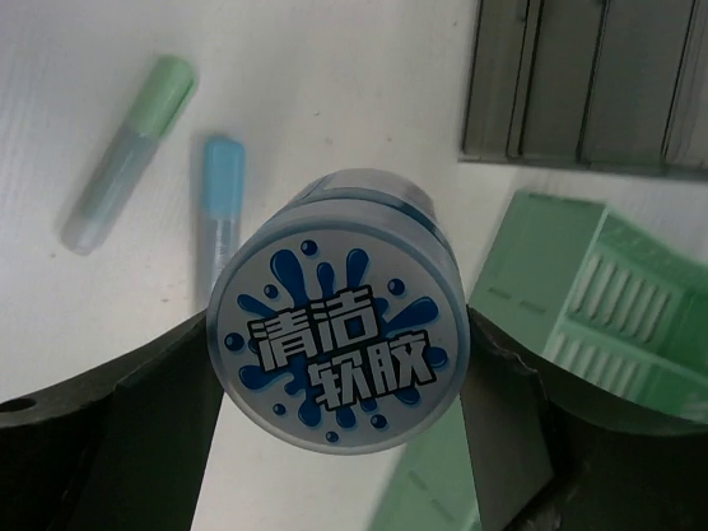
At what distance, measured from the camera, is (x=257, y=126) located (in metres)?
0.31

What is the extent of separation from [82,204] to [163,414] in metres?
0.22

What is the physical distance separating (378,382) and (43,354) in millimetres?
255

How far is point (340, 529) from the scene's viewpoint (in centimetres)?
41.0

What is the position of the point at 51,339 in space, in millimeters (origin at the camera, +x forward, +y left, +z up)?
(290, 175, -43)

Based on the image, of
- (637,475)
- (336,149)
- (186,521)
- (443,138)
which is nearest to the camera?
(637,475)

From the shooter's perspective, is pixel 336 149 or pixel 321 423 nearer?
pixel 321 423

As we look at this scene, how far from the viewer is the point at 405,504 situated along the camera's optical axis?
15.50 inches

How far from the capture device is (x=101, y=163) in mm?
276

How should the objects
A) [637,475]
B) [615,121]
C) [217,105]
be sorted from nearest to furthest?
1. [637,475]
2. [615,121]
3. [217,105]

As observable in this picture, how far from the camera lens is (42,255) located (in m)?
0.28

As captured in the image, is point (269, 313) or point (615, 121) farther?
point (615, 121)

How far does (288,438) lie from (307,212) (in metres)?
0.06

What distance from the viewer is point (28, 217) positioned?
0.27 m

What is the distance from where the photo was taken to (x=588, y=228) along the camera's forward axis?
329mm

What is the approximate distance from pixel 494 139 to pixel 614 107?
8.8 cm

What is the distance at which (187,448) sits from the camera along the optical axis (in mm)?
108

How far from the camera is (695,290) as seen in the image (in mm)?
486

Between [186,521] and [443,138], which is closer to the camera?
[186,521]

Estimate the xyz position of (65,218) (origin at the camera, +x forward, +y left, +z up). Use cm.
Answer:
(27.8, 16.1, 2.6)

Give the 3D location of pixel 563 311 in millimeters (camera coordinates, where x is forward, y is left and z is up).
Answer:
(329, -140, -31)

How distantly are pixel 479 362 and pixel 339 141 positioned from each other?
0.817ft

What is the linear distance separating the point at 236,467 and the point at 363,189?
296 millimetres
